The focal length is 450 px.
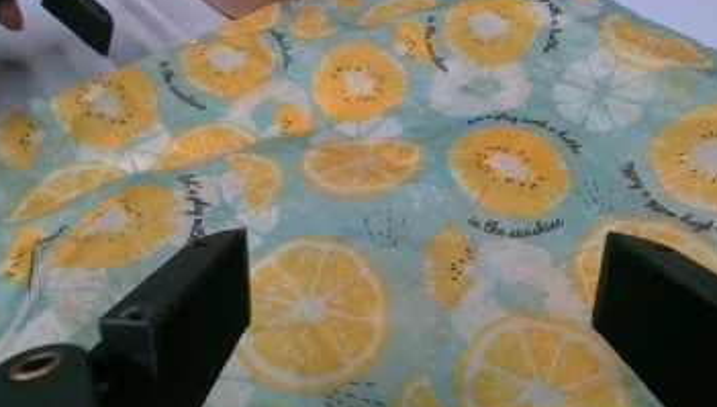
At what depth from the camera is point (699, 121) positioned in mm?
193

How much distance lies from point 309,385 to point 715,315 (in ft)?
0.36

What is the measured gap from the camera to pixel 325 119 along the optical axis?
0.23m

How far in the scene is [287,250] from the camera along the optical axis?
0.16 m

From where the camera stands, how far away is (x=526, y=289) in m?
0.16

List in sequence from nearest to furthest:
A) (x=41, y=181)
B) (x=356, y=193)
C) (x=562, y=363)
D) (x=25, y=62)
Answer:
(x=562, y=363), (x=356, y=193), (x=41, y=181), (x=25, y=62)

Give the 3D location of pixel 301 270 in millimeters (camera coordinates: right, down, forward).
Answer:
(-20, 24, 156)

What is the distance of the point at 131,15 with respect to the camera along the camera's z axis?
0.33m

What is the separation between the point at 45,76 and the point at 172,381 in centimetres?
29.4

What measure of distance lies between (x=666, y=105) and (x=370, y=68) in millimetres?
145

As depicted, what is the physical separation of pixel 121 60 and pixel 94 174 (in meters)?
0.11

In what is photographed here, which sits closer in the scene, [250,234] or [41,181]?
[250,234]

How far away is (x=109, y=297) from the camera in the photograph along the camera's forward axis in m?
0.14

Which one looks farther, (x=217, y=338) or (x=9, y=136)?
(x=9, y=136)

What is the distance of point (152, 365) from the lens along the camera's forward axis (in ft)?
0.21

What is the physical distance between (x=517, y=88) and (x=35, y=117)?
0.786 ft

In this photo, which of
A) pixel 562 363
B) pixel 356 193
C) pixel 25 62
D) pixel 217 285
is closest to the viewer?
pixel 217 285

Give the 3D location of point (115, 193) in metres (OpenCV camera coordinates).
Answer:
(-0.093, -0.004, 0.175)

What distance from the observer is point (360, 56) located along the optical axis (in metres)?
0.24

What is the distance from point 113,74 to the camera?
23.3 cm

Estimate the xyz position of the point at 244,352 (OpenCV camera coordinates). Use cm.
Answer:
(-3.6, 4.7, 14.0)

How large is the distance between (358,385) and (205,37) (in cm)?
21.8

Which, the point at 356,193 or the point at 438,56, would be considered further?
the point at 438,56
